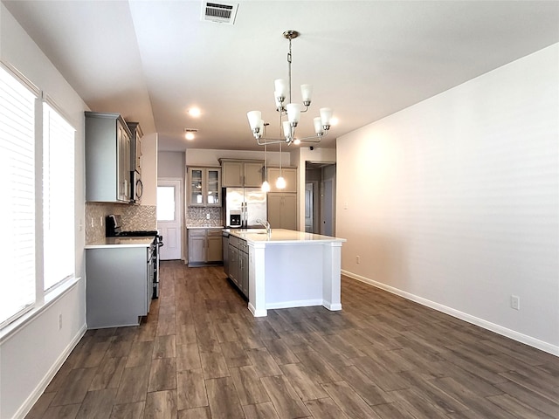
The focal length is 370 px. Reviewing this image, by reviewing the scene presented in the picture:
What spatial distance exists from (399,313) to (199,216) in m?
5.30

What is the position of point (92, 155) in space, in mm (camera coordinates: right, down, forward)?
(-1901, -545, 3789)

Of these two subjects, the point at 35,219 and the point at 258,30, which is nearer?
the point at 35,219

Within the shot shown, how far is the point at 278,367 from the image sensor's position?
9.39ft

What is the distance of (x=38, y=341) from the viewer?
2.48m

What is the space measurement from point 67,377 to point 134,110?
3.20 metres

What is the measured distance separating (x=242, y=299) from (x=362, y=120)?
3164mm

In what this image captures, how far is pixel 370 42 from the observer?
3.03 meters

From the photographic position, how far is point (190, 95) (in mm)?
4402

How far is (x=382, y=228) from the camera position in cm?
562

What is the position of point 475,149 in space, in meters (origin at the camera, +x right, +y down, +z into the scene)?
(2.06, -0.63, 3.93)

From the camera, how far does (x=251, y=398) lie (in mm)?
2400

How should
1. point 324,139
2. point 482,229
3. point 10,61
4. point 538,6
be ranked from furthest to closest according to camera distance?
1. point 324,139
2. point 482,229
3. point 538,6
4. point 10,61

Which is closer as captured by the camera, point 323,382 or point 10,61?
point 10,61

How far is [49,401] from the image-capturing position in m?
2.38

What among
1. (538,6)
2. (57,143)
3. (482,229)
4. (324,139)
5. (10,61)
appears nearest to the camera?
(10,61)

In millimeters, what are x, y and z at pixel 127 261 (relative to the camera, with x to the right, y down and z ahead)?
(-1573, 540, 3877)

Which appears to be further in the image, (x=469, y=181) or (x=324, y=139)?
(x=324, y=139)

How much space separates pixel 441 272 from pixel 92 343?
3.77 meters

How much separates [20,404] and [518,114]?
4.42 m

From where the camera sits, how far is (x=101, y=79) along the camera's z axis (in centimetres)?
334

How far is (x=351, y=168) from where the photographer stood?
651 centimetres

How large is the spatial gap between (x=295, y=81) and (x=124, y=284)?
2.77m
